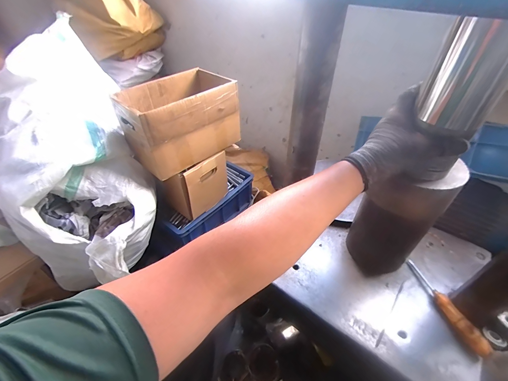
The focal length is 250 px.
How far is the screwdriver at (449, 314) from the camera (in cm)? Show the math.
Edges: (406, 262), (490, 354)
Actual size across the view: about 24.3 cm
Size in pixels = sqrt((490 - 406)^2 + (354 - 262)^2) = 125 px
Depth = focal length * actual size / size in pixels = 250 * 24.3 / 125 = 48.6 cm
